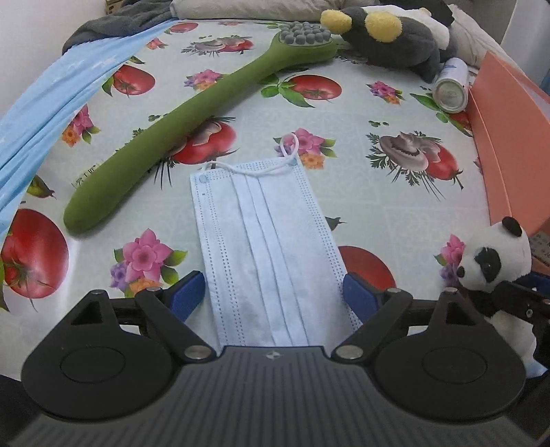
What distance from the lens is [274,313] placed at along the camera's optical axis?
152 mm

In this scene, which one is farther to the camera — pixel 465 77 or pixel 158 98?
pixel 465 77

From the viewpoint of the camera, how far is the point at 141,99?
0.27m

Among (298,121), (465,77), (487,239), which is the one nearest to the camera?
(487,239)

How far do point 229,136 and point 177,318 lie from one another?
7.81 inches

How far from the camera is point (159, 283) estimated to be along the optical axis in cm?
15.9

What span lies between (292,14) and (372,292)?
23.81 inches

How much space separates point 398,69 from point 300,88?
0.735 feet

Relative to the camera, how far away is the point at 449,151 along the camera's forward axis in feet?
0.83

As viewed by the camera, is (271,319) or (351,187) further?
(351,187)

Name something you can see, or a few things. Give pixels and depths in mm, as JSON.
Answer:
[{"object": "pale blue face mask", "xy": [265, 248], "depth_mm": 176}, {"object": "can", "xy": [450, 86], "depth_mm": 280}, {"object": "long green massage brush", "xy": [179, 138], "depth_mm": 220}]

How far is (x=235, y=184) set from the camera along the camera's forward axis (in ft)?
0.67

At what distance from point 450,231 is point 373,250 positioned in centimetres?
8.6

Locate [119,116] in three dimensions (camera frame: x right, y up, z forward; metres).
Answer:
(-0.180, 0.116, 0.243)

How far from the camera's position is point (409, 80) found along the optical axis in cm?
34.9

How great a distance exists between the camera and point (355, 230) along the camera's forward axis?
0.19 meters

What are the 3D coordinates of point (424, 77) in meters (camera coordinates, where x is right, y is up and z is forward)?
(0.270, 0.249, 0.356)

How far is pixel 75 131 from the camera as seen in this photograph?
0.19 m
